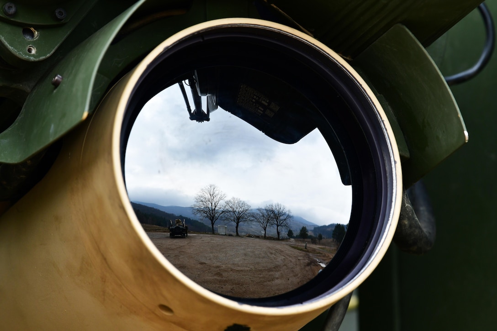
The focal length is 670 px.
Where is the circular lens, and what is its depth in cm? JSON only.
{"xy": [283, 116], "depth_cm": 42.0}
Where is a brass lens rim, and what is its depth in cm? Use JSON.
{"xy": [365, 122], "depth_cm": 41.3}
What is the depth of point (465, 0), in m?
0.41
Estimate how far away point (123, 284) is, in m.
0.34
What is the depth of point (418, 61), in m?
0.43
